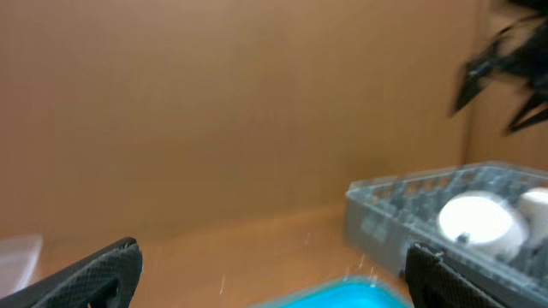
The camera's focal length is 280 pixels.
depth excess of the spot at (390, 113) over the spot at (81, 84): 0.304 meters
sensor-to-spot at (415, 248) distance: 0.091 meters
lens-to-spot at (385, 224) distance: 0.472 meters
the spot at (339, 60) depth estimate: 0.703 meters
